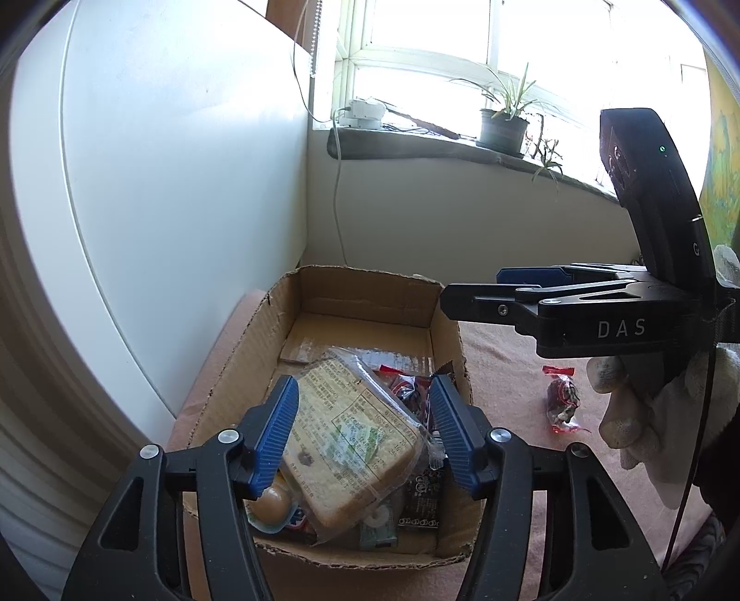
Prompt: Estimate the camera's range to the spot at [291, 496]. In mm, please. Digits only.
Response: 138

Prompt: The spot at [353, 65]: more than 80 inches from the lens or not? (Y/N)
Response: N

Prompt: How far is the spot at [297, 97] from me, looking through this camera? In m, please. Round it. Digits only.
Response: 0.45

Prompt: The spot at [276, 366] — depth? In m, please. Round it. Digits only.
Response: 0.26

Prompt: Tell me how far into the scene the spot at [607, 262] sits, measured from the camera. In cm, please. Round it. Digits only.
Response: 73

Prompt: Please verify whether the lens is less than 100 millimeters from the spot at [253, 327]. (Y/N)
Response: N

